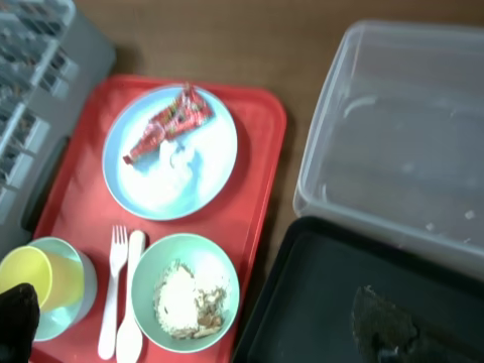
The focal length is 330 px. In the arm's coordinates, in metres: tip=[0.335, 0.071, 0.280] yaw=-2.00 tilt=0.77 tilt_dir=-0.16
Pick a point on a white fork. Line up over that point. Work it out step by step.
White fork: at (120, 235)
Going straight down, the gripper lands at: (260, 288)
Gap right in the image ≈ -0.178 m
Gap up in the image ≈ 0.064 m
Image right, in the arm's axes = (cos(yaw), sin(yaw)) = (cos(-2.00), sin(-2.00)) = (-0.416, -0.909)
Image up, in the arm's axes = (-sin(yaw), cos(yaw)) = (0.909, -0.416)
Move = gap right · image right + gap up · image up = -0.178 · (-0.416, -0.909) + 0.064 · (0.909, -0.416) = (0.132, 0.135) m
Goal = tip + move = (0.335, 0.071) + (0.132, 0.135) = (0.467, 0.206) m
Distance to move = √(0.132² + 0.135²) = 0.189 m
Lined up already (within 0.02 m)? 0.189 ≥ 0.02, so no
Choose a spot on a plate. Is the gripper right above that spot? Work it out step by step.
Plate: at (158, 203)
Going straight down, the gripper lands at: (260, 288)
Gap right in the image ≈ -0.124 m
Gap up in the image ≈ 0.104 m
Image right, in the arm's axes = (cos(yaw), sin(yaw)) = (cos(-2.00), sin(-2.00)) = (-0.416, -0.909)
Image up, in the arm's axes = (-sin(yaw), cos(yaw)) = (0.909, -0.416)
Move = gap right · image right + gap up · image up = -0.124 · (-0.416, -0.909) + 0.104 · (0.909, -0.416) = (0.146, 0.069) m
Goal = tip + move = (0.335, 0.071) + (0.146, 0.069) = (0.481, 0.140) m
Distance to move = √(0.146² + 0.069²) = 0.161 m
Lined up (within 0.02 m)? 0.161 ≥ 0.02, so no
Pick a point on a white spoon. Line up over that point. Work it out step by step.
White spoon: at (129, 333)
Going straight down, the gripper lands at: (260, 288)
Gap right in the image ≈ -0.156 m
Gap up in the image ≈ -0.051 m
Image right, in the arm's axes = (cos(yaw), sin(yaw)) = (cos(-2.00), sin(-2.00)) = (-0.416, -0.909)
Image up, in the arm's axes = (-sin(yaw), cos(yaw)) = (0.909, -0.416)
Move = gap right · image right + gap up · image up = -0.156 · (-0.416, -0.909) + (-0.051) · (0.909, -0.416) = (0.019, 0.163) m
Goal = tip + move = (0.335, 0.071) + (0.019, 0.163) = (0.354, 0.234) m
Distance to move = √(0.019² + 0.163²) = 0.164 m
Lined up already (within 0.02 m)? 0.164 ≥ 0.02, so no
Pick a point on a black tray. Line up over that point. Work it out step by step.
Black tray: at (331, 262)
Going straight down, the gripper lands at: (260, 288)
Gap right in the image ≈ 0.075 m
Gap up in the image ≈ 0.027 m
Image right, in the arm's axes = (cos(yaw), sin(yaw)) = (cos(-2.00), sin(-2.00)) = (-0.416, -0.909)
Image up, in the arm's axes = (-sin(yaw), cos(yaw)) = (0.909, -0.416)
Move = gap right · image right + gap up · image up = 0.075 · (-0.416, -0.909) + 0.027 · (0.909, -0.416) = (-0.007, -0.079) m
Goal = tip + move = (0.335, 0.071) + (-0.007, -0.079) = (0.328, -0.008) m
Distance to move = √((-0.007)² + (-0.079)²) = 0.079 m
Lined up already (within 0.02 m)? 0.079 ≥ 0.02, so no
